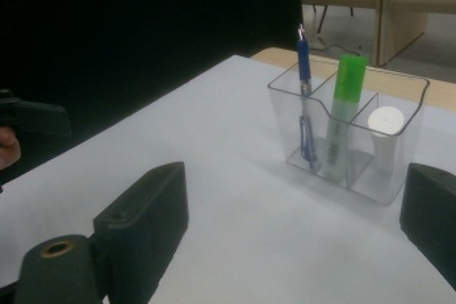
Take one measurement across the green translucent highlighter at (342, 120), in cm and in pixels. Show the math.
Actual span ≈ 12.1 cm
Endpoints: (332, 180), (354, 56)
Span in pixels = √((354 − 332)² + (180 − 56)²) = 126 px
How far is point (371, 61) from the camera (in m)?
1.819
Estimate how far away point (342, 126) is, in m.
0.238
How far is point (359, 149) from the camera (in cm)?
24.2
